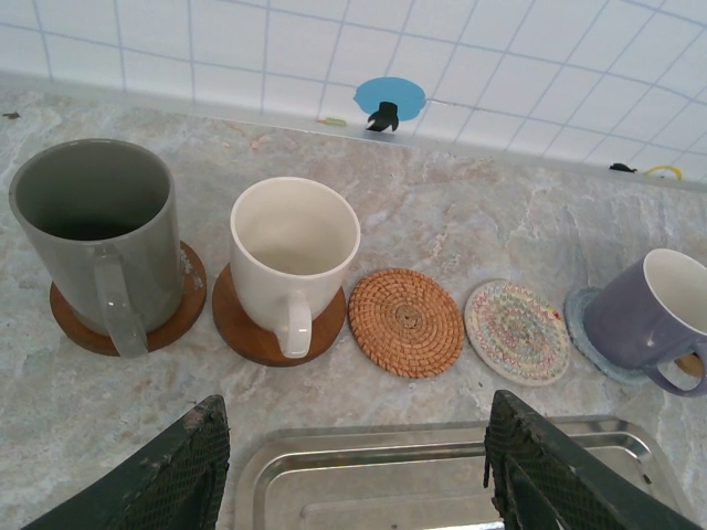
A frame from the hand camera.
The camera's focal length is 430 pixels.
To point right at the tray at <387, 497>, I need to shift 0.9 in to the right and 8.1 in down.
Along the gripper's pointing direction, the tray at <387, 497> lies ahead of the fingertips by 4.8 in.
